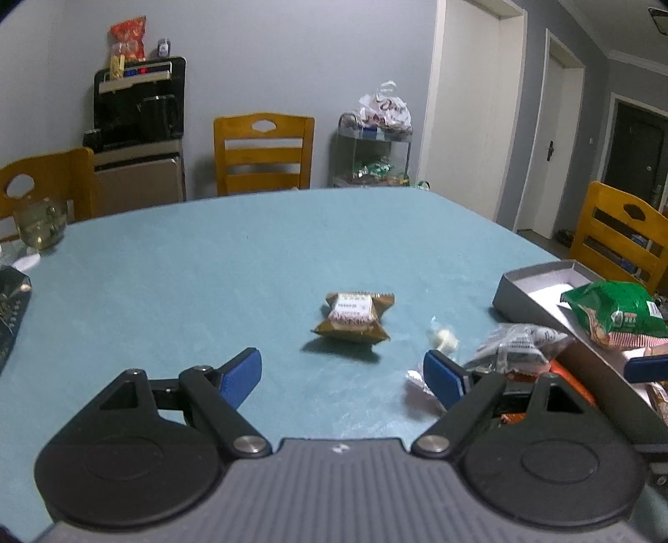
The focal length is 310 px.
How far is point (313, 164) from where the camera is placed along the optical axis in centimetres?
149.1

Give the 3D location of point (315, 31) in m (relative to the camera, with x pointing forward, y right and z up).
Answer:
(1.117, -0.108, 1.149)

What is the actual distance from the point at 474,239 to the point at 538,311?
25.2cm

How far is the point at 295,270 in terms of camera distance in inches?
13.37

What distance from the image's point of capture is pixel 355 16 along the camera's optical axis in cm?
112.8

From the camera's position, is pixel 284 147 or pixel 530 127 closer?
pixel 284 147

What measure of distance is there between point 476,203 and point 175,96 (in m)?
2.234

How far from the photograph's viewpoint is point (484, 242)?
18.22 inches

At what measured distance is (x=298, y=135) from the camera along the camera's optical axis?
1221 mm

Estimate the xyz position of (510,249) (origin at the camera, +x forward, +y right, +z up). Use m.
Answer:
(0.457, 0.287, 0.046)

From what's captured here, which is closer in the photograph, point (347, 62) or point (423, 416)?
point (423, 416)

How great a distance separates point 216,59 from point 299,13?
443mm

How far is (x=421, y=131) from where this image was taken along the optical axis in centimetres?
163.2

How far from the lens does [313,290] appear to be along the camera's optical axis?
0.307 meters

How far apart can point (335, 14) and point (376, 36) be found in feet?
0.817

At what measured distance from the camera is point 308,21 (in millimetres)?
1075

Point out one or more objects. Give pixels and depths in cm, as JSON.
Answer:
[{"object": "gold-wrapped snack", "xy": [354, 317], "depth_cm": 23.2}]

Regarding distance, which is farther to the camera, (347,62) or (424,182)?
(424,182)
